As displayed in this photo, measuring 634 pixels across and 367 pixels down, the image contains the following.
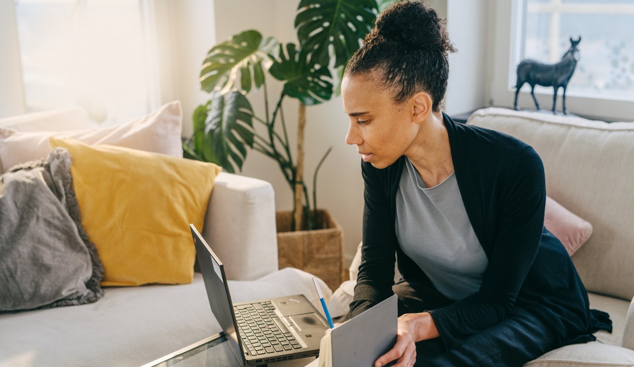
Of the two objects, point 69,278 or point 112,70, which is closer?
point 69,278

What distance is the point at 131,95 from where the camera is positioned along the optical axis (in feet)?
9.37

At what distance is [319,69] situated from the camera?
2.26 m

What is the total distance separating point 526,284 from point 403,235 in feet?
0.91

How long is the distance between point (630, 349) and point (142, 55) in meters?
2.33

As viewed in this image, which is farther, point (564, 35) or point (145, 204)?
point (564, 35)

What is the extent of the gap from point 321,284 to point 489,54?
49.8 inches

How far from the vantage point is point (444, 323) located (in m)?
1.20

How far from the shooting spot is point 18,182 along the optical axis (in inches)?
65.2

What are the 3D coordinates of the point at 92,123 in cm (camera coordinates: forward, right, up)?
(276, -99, 26)

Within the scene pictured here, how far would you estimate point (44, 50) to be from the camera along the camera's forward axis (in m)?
2.54

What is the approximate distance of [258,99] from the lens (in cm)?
279

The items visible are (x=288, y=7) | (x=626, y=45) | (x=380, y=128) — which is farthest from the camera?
(x=288, y=7)

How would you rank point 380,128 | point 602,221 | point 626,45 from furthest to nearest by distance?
point 626,45 > point 602,221 > point 380,128

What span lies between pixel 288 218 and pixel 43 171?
1121mm

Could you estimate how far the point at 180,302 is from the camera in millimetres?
1609

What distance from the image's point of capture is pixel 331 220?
254 cm

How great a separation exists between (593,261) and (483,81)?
44.1 inches

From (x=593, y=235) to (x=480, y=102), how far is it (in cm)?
106

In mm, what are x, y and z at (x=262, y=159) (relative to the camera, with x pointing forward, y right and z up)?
(2896, -252, 110)

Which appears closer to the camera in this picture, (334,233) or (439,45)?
(439,45)

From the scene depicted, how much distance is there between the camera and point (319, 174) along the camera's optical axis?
286 centimetres

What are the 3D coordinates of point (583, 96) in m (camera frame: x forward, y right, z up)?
(2.23, 0.95, 0.31)
